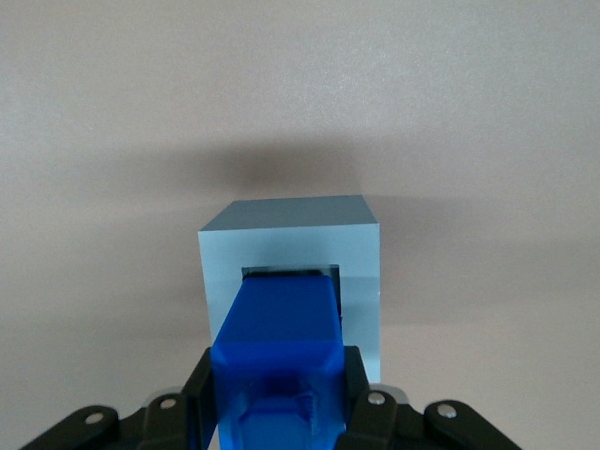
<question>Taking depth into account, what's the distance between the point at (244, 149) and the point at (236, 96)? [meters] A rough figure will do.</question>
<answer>About 0.03 meters</answer>
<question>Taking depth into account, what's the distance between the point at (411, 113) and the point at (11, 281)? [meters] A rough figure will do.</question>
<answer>About 0.32 meters</answer>
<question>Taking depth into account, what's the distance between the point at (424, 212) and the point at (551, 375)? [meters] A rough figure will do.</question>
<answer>About 0.17 meters</answer>
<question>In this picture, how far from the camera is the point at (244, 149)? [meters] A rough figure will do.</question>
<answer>About 0.26 meters</answer>
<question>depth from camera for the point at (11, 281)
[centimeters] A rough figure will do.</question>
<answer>About 29 centimeters</answer>
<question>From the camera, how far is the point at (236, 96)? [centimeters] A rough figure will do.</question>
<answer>About 25 centimeters</answer>
